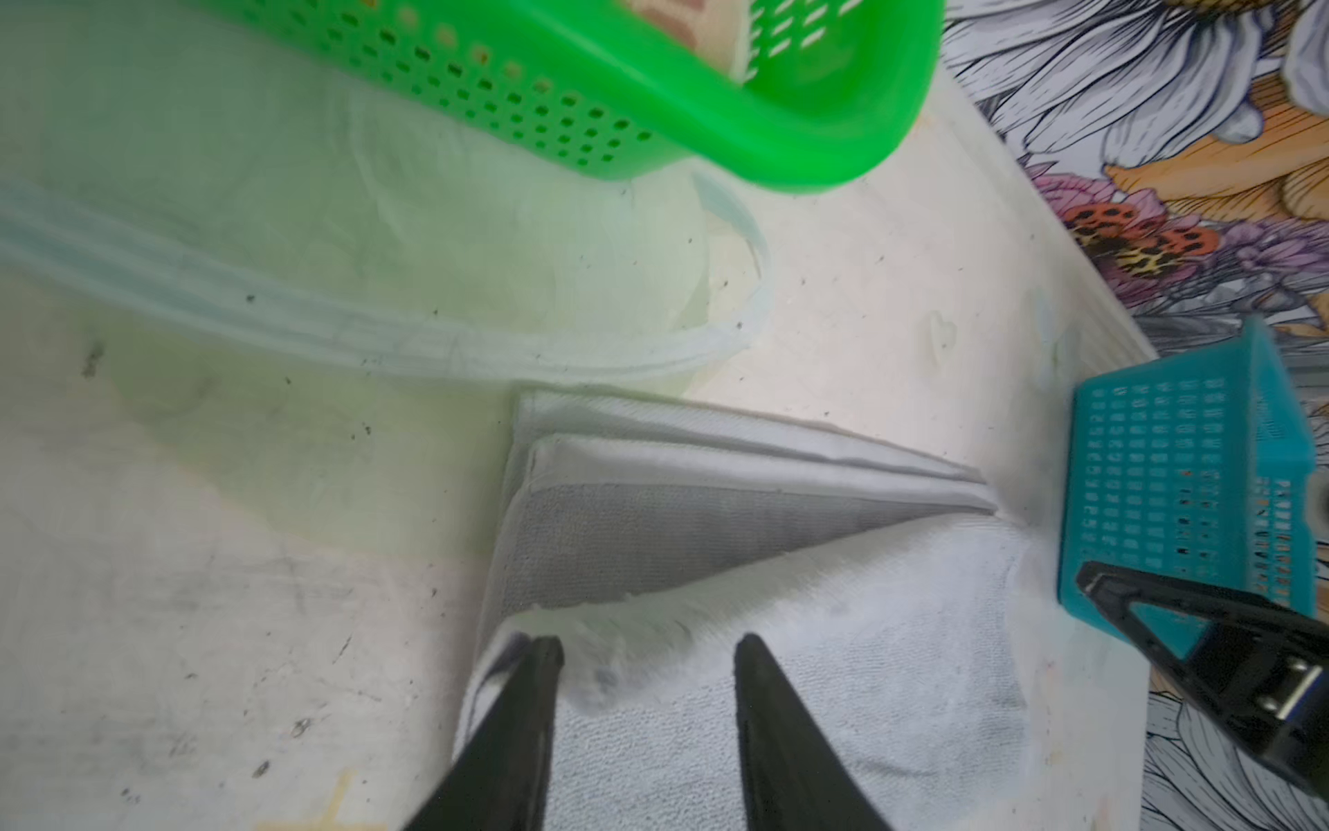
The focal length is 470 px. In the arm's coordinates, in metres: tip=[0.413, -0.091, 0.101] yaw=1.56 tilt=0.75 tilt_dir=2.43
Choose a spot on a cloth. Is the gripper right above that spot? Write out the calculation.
Cloth: at (851, 561)
Spot straight below the gripper: (524, 575)
Gap right in the image ≈ 0.149 m
Gap up in the image ≈ -0.009 m (measured parallel to the ground, though from here the point appears above the landing spot)
Image right, in the arm's axes = (cos(yaw), sin(yaw)) = (cos(1.56), sin(1.56)) = (0.011, 1.000)
Image up, in the arm's axes = (-sin(yaw), cos(yaw)) = (-1.000, 0.011)
Move = gap right × image right + gap up × image up = 0.149 × (0.011, 1.000) + (-0.009) × (-1.000, 0.011) = (0.011, 0.149) m
Target = tip + move = (0.413, -0.091) + (0.011, 0.149) = (0.424, 0.058) m
Length of the move = √(0.011² + 0.149²) = 0.149 m
Lined up (within 0.02 m)? 0.149 ≥ 0.02, so no
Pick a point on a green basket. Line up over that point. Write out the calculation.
Green basket: at (565, 76)
Spot straight below the gripper: (524, 575)
Gap right in the image ≈ -0.023 m (measured parallel to the ground, though from here the point appears right of the landing spot)
Gap up in the image ≈ 0.100 m
Image right, in the arm's axes = (cos(yaw), sin(yaw)) = (cos(1.56), sin(1.56)) = (0.011, 1.000)
Image up, in the arm's axes = (-sin(yaw), cos(yaw)) = (-1.000, 0.011)
Move = gap right × image right + gap up × image up = -0.023 × (0.011, 1.000) + 0.100 × (-1.000, 0.011) = (-0.100, -0.022) m
Target = tip + move = (0.413, -0.091) + (-0.100, -0.022) = (0.313, -0.113) m
Length of the move = √((-0.100)² + (-0.022)²) = 0.102 m
Lined up already (within 0.02 m)? 0.102 ≥ 0.02, so no
